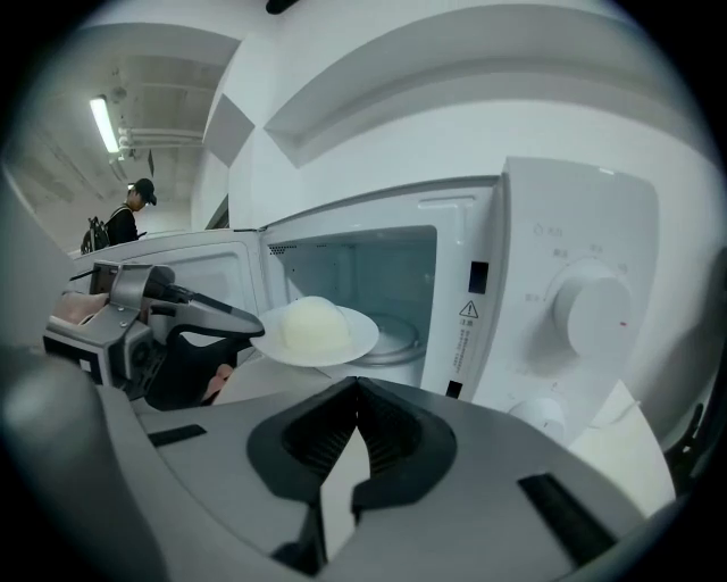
Is point <328, 226> nearer the camera than point <364, 248>, or is it the reverse?
Answer:
Point <328, 226>
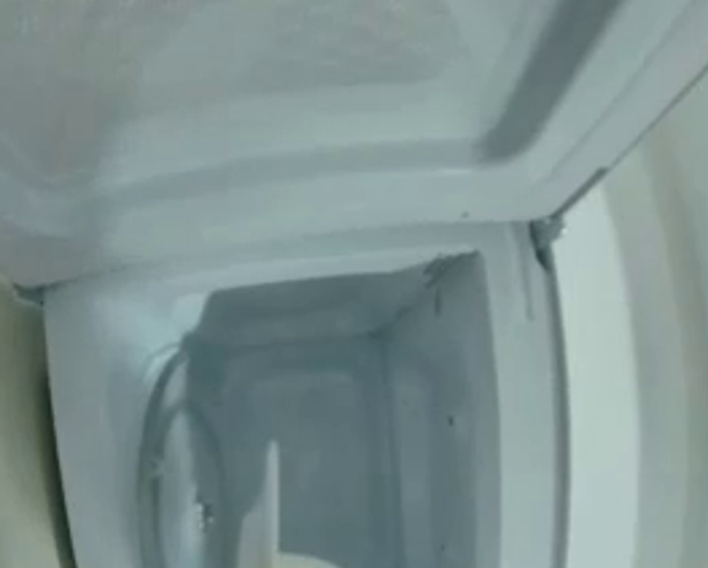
Is point <305, 114> nearer the camera than point <235, 440>, or is it the reverse?
Answer:
Point <305, 114>
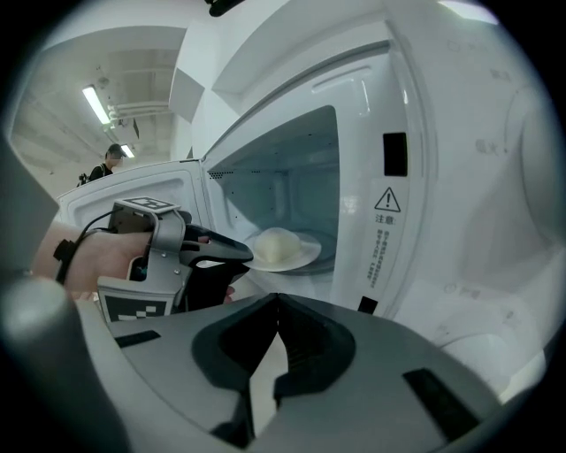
Is point <385, 254> nearer the camera than point <171, 171>, or is it the reverse?
Answer:
Point <385, 254>
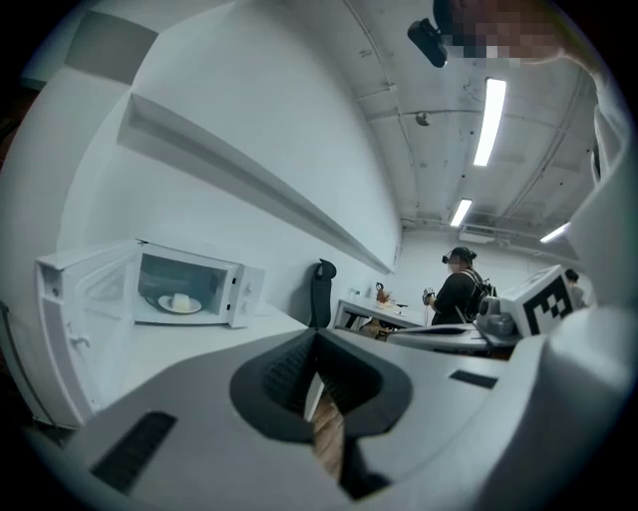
Is point <422, 149> nearer the camera than point <350, 129>, or is it the reverse?
Answer:
Point <350, 129>
